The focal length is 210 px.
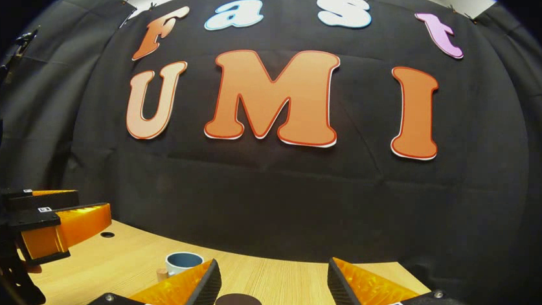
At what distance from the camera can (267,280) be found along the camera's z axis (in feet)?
1.294

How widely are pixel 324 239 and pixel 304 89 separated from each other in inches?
17.67

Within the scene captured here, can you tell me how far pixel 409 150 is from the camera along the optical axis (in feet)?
1.461

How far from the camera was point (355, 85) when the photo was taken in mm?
489

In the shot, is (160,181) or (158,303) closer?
(158,303)

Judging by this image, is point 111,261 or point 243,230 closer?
point 111,261

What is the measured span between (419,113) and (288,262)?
0.580 metres

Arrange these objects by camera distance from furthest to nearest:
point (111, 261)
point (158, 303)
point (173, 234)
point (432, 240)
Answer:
point (173, 234)
point (432, 240)
point (111, 261)
point (158, 303)

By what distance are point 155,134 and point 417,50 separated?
2.948ft

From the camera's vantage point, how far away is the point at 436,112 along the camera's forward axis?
16.89 inches

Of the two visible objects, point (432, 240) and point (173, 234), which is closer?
point (432, 240)

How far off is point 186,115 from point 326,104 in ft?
1.327

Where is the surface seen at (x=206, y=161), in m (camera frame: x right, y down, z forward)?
(-0.180, 0.026, 0.566)

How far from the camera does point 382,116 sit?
18.42 inches

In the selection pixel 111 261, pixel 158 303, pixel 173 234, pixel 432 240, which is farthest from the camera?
pixel 173 234

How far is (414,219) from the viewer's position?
44.0cm

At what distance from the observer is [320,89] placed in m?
0.505

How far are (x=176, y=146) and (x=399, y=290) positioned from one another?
2.100 feet

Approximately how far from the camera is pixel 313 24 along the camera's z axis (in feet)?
1.764

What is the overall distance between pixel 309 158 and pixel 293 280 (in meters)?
0.337

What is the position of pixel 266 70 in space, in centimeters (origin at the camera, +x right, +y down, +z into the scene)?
(-1.3, -26.2, 54.4)

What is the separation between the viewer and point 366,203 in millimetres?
472

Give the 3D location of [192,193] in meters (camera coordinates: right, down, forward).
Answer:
(-0.230, 0.131, 0.569)
